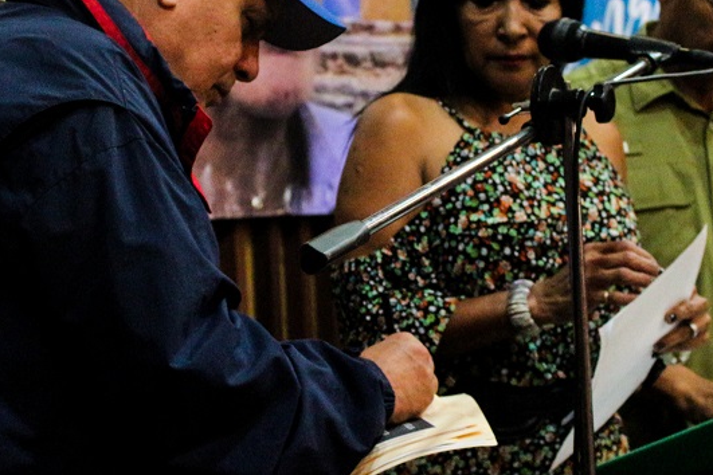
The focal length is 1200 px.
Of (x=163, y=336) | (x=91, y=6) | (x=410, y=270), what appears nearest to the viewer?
(x=163, y=336)

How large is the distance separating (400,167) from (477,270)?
0.19m

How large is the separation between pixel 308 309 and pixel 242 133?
1.83 feet

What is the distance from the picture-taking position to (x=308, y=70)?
10.6 feet

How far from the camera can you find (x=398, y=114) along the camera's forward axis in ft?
5.97

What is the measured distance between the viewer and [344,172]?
1.83m

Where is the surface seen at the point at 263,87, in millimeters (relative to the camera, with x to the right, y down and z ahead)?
(-246, -397, 3156)

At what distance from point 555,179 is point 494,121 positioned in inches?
5.6

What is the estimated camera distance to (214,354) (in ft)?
3.24

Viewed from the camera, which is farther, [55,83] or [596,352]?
[596,352]

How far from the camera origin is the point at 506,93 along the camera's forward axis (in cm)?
190

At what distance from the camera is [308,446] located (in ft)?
3.39

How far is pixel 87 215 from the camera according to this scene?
0.97m

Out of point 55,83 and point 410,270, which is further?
point 410,270

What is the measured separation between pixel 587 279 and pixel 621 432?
365 mm

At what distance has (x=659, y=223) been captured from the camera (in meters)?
2.27

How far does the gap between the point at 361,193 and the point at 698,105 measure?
0.87 metres

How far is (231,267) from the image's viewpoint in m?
3.24

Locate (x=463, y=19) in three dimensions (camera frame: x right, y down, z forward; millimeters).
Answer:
(172, -349, 1907)

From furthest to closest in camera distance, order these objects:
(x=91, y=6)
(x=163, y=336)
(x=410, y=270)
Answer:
1. (x=410, y=270)
2. (x=91, y=6)
3. (x=163, y=336)

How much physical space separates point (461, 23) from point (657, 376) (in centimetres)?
65

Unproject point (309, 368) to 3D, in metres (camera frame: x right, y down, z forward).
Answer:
(-0.04, 0.12, 1.08)
